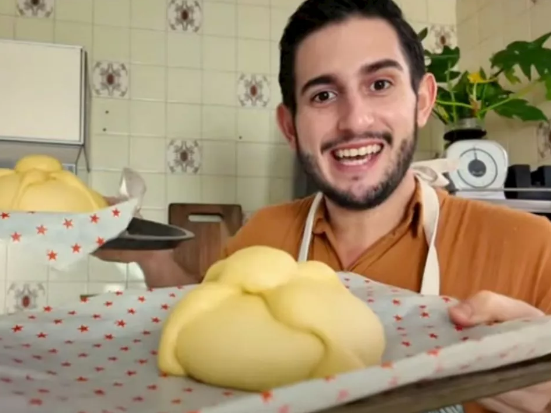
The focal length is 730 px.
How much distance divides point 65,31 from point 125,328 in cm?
146

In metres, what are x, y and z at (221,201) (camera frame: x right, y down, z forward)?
(-0.15, -0.01, 2.04)

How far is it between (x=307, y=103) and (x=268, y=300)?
44 cm

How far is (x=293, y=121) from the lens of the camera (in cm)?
107

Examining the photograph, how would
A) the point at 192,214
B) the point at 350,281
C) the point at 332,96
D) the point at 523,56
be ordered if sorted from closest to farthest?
the point at 350,281 < the point at 332,96 < the point at 523,56 < the point at 192,214

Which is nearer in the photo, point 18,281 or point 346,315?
point 346,315

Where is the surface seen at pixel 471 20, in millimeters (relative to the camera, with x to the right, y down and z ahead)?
(590, -561, 2214)

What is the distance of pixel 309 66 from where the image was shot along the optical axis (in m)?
1.01

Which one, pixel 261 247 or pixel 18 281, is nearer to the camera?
pixel 261 247

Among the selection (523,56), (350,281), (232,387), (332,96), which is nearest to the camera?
(232,387)

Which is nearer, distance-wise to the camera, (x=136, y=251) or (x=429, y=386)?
(x=429, y=386)

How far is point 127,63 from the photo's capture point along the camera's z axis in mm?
2026

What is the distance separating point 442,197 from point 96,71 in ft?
4.12

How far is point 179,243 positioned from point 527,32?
1.36 meters

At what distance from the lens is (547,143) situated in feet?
5.95

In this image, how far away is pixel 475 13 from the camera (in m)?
2.19

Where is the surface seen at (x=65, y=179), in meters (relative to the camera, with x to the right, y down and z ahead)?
(-0.29, -0.04, 0.99)

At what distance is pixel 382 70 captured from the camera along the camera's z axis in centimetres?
97

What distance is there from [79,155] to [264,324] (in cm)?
114

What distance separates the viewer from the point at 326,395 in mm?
404

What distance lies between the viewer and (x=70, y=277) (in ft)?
6.29

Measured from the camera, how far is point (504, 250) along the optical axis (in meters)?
0.92

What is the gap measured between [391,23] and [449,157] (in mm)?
627
